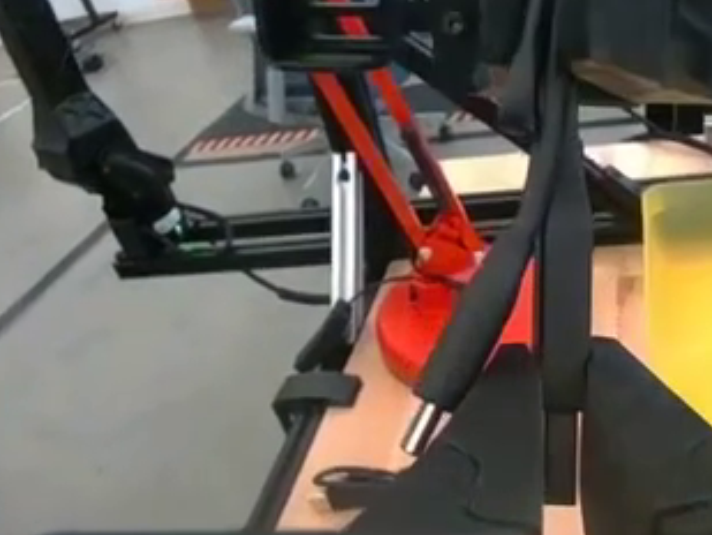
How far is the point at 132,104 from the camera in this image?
400.3cm

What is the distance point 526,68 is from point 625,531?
0.198 ft

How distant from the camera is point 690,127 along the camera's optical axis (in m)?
0.686

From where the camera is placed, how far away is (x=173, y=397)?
78.40 inches

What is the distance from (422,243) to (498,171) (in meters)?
0.247

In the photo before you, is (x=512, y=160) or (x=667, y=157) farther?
(x=512, y=160)

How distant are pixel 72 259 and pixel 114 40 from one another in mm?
2966

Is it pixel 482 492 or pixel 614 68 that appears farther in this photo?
pixel 614 68

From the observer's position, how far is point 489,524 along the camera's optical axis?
0.058 meters

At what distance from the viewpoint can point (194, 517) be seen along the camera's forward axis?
1632 mm

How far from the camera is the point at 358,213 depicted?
60.1 cm

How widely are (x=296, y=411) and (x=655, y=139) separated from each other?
440mm

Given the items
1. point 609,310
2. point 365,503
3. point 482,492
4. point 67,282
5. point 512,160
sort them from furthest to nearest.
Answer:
point 67,282, point 512,160, point 609,310, point 365,503, point 482,492

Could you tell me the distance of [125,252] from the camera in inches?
29.66

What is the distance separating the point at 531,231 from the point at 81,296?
2.630 meters

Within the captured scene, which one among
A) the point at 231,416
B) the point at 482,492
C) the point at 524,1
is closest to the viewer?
the point at 482,492

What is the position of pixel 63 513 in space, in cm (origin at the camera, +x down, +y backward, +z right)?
(53.3, -176.0, -62.4)

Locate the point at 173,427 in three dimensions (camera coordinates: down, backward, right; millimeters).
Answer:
(382, -1895, -424)

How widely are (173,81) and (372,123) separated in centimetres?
391.0

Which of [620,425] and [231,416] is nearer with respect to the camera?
[620,425]

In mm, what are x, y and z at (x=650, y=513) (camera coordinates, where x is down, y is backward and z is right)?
(21, -60, 25)

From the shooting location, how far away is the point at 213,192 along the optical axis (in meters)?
2.904

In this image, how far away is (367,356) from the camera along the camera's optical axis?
1.847ft
